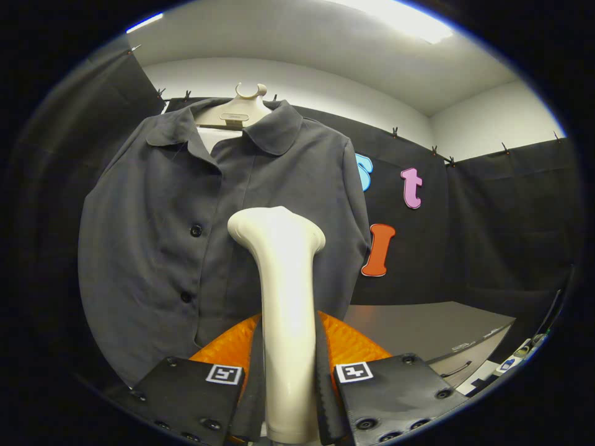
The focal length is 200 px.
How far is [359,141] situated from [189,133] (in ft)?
3.694

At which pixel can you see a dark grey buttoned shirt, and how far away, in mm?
(162,248), 221 mm

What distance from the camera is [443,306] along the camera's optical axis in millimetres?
497

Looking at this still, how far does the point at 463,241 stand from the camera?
1037mm

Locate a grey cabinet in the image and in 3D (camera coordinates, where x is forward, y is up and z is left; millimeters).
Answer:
(435, 328), at (335, -283, -333)

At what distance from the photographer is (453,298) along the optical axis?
0.963 m

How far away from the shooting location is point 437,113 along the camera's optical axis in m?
2.047

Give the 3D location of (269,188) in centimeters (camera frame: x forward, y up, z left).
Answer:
(26.9, 5.4, 3.7)

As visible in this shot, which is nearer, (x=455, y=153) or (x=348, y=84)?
(x=455, y=153)

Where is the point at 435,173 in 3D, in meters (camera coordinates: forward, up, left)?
(1.229, 0.441, -1.036)

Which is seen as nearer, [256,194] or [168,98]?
[256,194]

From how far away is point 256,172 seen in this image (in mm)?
269

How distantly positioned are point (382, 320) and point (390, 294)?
73.5 centimetres

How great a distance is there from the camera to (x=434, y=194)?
46.43 inches

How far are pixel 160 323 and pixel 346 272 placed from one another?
268 millimetres

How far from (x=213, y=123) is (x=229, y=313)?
0.344 m

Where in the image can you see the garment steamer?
[283, 297]

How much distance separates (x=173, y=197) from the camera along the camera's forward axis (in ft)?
0.775

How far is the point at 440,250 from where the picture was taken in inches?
44.12

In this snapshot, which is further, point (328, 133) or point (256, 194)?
point (328, 133)

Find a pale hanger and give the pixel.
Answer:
(237, 111)
